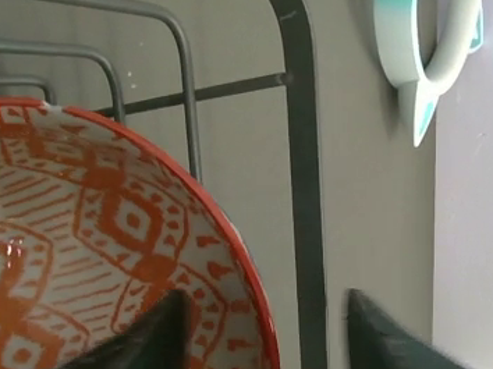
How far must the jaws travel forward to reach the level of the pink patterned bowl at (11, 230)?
0.015 meters
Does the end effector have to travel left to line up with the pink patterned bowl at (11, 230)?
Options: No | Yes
Yes
